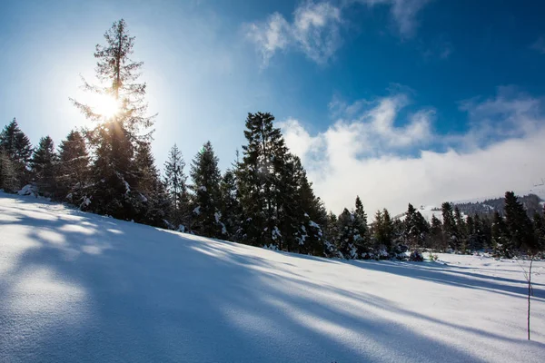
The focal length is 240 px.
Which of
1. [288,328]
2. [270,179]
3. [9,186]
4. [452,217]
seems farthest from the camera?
[452,217]

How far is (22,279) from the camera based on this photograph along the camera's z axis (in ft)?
6.87

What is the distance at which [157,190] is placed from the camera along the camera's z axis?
19.4m

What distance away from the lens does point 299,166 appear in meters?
27.0

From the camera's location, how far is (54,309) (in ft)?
5.72

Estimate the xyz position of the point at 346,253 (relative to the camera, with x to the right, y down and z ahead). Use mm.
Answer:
(8359, 8154, 26688)

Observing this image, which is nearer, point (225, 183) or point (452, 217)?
point (225, 183)

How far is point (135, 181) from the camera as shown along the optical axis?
1289cm

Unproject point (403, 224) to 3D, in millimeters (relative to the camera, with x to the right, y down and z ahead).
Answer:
(41618, 13681, 74938)

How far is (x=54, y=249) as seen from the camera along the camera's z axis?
10.4ft

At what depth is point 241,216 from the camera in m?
21.3

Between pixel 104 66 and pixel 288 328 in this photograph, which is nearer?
pixel 288 328

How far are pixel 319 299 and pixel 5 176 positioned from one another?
32.9 m

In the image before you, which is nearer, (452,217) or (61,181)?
(61,181)

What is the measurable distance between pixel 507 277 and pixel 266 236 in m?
12.6

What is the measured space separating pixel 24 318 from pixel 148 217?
17126 millimetres

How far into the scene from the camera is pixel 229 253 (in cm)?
556

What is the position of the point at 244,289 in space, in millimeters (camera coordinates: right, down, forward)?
(-352, 1366, 3000)

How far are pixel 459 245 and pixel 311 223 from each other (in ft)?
203

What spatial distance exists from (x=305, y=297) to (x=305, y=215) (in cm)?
1739

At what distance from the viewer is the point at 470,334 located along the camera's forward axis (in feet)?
7.51

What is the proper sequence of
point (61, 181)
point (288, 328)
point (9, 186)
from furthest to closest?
point (9, 186)
point (61, 181)
point (288, 328)

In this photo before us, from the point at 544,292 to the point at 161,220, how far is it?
19755 mm
